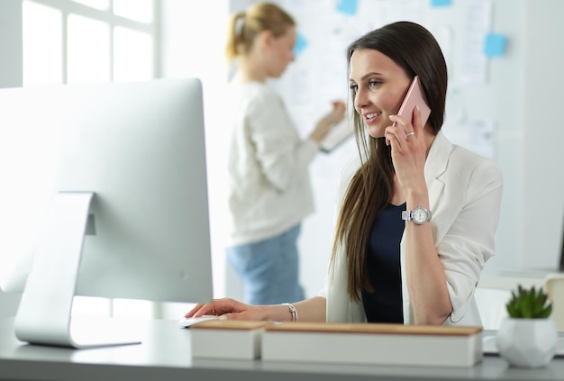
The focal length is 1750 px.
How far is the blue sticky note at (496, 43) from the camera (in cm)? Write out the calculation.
Opposite edges: (494, 32), (494, 57)
Real size ≈ 9.2 cm
Size in pixels = 57 - 32 = 25 px
Distance from the camera = focal length · real size / size in pixels = 1750 · 9.2 / 25 = 644.0 cm
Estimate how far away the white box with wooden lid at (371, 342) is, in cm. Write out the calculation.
Opposite edges: (261, 340), (482, 347)
Real size ≈ 34.7 cm
Size in pixels = √((482 - 261)² + (347 - 340)²) = 221 px
Distance from the camera = focal length · real size / size in pixels = 1750 · 34.7 / 221 = 274.8 cm
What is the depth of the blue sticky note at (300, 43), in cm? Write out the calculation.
Opposite edges: (300, 33), (296, 56)
Real size ≈ 9.9 cm
Size in pixels = √((300 - 296)² + (56 - 33)²) = 23 px
Distance from the camera = focal length · real size / size in pixels = 1750 · 9.9 / 23 = 753.3 cm
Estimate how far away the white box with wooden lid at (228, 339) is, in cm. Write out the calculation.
Opposite edges: (191, 337), (261, 341)
Real size ≈ 11.2 cm
Size in pixels = √((261 - 191)² + (341 - 337)²) = 70 px
Distance from the camera = focal length · real size / size in pixels = 1750 · 11.2 / 70 = 280.0 cm
